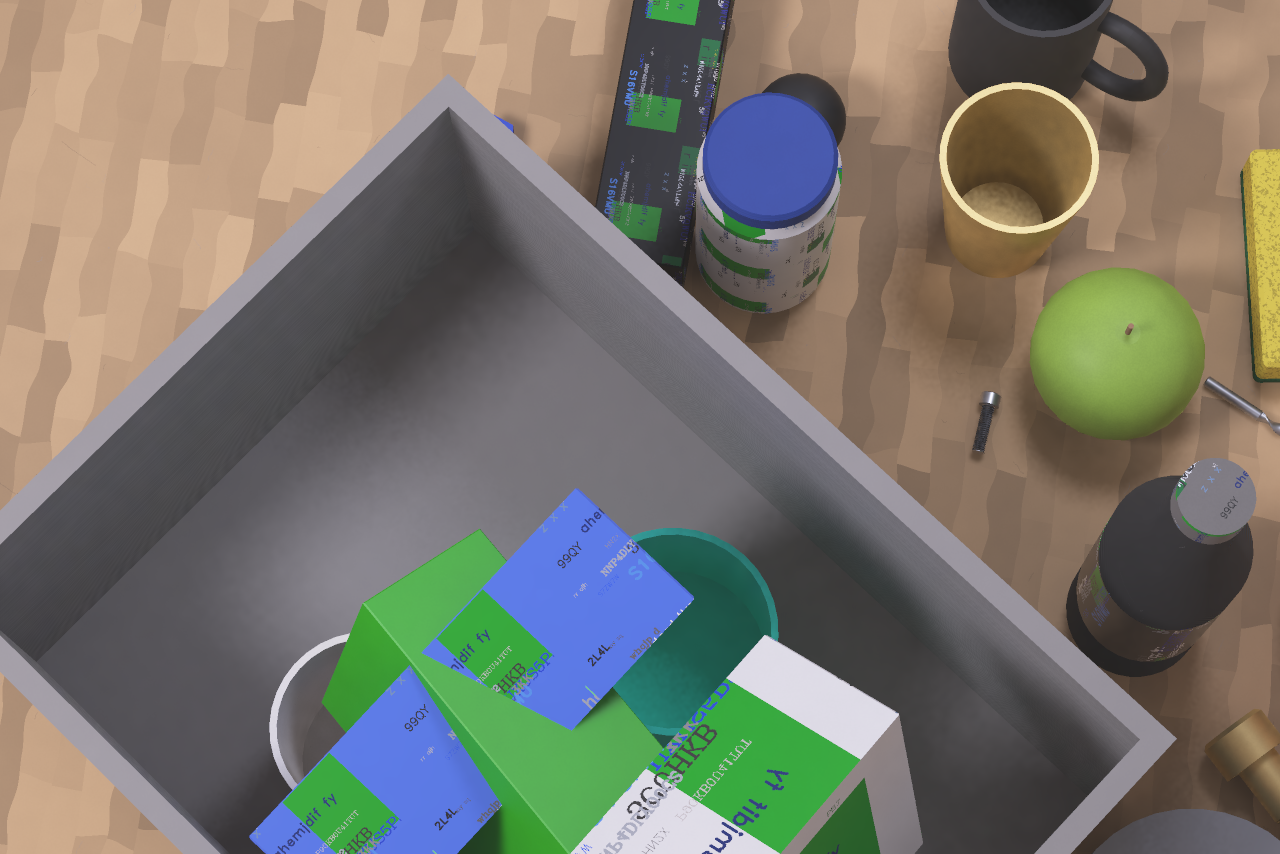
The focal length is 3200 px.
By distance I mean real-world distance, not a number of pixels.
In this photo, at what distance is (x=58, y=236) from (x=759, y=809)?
1.611 feet

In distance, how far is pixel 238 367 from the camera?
135.1 cm

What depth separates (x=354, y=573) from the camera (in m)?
1.440

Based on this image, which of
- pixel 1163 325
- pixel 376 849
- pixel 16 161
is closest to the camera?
pixel 376 849

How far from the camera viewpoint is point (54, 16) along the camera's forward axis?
151.1cm

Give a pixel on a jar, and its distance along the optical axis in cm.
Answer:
(766, 202), 133.9 cm

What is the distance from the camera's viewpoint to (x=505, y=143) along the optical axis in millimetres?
1313

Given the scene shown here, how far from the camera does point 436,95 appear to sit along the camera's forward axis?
131.8 centimetres

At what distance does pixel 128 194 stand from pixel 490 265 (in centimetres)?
17.3

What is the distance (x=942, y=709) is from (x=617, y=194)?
0.897 ft

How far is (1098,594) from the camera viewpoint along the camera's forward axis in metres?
1.340

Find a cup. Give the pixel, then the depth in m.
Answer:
(1013, 175), 1.471 m

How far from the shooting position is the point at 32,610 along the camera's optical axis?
1.372 meters

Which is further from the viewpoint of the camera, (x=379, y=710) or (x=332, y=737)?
(x=332, y=737)

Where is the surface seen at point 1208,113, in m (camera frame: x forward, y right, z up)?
(1.492, 0.265, 0.146)

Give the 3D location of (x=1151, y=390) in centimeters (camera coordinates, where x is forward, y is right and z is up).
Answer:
(139.5, 22.3, 1.6)

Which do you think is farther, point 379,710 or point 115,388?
point 115,388

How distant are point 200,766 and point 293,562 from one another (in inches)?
3.94

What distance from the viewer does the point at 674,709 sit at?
1419 mm
